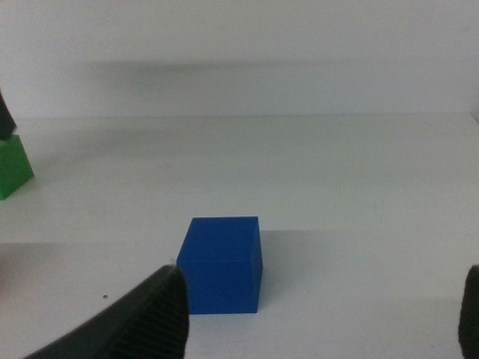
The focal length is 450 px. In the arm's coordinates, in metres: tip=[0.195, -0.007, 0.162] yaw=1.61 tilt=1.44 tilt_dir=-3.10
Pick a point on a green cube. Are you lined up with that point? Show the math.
Green cube: at (1, 164)
Going straight down, the gripper lands: below the image
Offset right in the image ~ -0.308 m
Offset up in the image ~ 0.312 m
Image right, in the arm's axes = (cos(yaw), sin(yaw)) = (cos(1.61), sin(1.61)) = (-0.039, 0.999)
Image up, in the arm's axes = (-sin(yaw), cos(yaw)) = (-0.999, -0.039)
Move = offset right * image right + offset up * image up = -0.308 * (-0.039, 0.999) + 0.312 * (-0.999, -0.039) = (-0.300, -0.320) m
Goal = tip + move = (0.195, -0.007) + (-0.300, -0.320) = (-0.105, -0.327) m
Distance to move = sqrt((-0.300)**2 + (-0.320)**2) = 0.439 m
Lined up (within 0.02 m)? 0.439 >= 0.02, so no
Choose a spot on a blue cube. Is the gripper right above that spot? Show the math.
Blue cube: at (221, 264)
Going straight down, the gripper lands: below the image
Offset right in the image ~ -0.061 m
Offset up in the image ~ 0.140 m
Image right, in the arm's axes = (cos(yaw), sin(yaw)) = (cos(1.61), sin(1.61)) = (-0.039, 0.999)
Image up, in the arm's axes = (-sin(yaw), cos(yaw)) = (-0.999, -0.039)
Move = offset right * image right + offset up * image up = -0.061 * (-0.039, 0.999) + 0.140 * (-0.999, -0.039) = (-0.137, -0.066) m
Goal = tip + move = (0.195, -0.007) + (-0.137, -0.066) = (0.058, -0.073) m
Distance to move = sqrt((-0.137)**2 + (-0.066)**2) = 0.152 m
Lined up (within 0.02 m)? 0.152 >= 0.02, so no
